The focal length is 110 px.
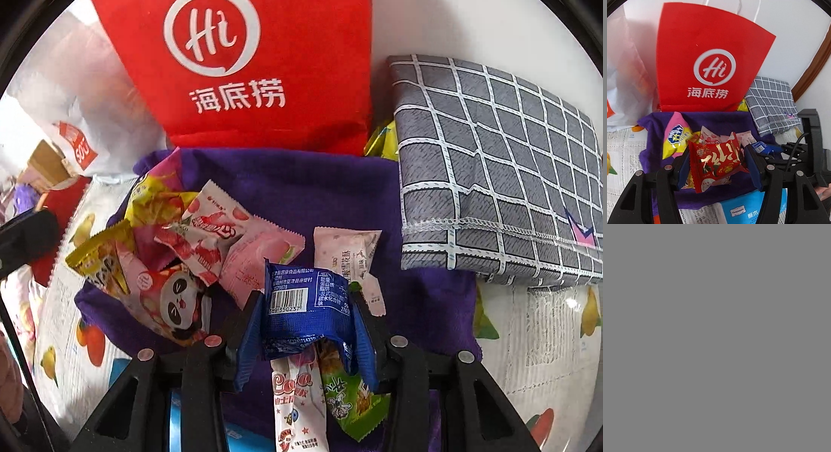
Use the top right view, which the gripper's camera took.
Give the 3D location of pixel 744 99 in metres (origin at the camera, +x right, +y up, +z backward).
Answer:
(0.082, 0.042, -0.342)

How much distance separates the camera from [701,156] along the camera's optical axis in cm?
10.1

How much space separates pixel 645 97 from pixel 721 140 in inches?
8.22

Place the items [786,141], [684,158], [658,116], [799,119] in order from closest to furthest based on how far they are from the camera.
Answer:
[684,158]
[658,116]
[786,141]
[799,119]

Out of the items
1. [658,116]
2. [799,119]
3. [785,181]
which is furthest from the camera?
[799,119]

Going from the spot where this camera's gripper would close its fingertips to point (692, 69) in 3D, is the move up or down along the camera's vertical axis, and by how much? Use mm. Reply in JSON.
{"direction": "up", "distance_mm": 125}

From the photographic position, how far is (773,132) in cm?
28.6

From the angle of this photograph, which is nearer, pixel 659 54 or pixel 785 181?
pixel 785 181

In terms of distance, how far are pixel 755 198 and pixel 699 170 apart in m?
0.134

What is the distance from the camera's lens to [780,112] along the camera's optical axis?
371 millimetres

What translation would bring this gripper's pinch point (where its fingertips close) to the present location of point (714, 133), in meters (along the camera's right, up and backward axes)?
(-0.011, -0.011, -0.147)

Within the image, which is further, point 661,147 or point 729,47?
point 661,147

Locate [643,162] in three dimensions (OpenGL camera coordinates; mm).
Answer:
(-145, -92, -147)

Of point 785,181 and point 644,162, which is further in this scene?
point 644,162

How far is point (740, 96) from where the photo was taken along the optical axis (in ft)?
0.949

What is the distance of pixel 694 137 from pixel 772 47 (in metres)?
0.393

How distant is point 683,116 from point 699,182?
0.185m

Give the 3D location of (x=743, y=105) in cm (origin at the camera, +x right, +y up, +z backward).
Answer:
(7.8, 2.2, -33.6)

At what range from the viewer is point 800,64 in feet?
1.290

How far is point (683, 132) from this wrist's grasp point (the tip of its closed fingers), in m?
0.082

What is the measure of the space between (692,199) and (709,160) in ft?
0.390

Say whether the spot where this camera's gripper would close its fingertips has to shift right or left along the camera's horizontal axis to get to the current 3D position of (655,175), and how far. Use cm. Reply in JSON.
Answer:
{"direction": "left", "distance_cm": 5.2}

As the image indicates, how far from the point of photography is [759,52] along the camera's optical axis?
0.191 metres

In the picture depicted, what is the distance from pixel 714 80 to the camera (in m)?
0.219

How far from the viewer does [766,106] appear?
343 mm

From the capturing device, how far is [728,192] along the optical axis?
0.172m

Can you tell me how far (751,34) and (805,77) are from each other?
21.19 inches
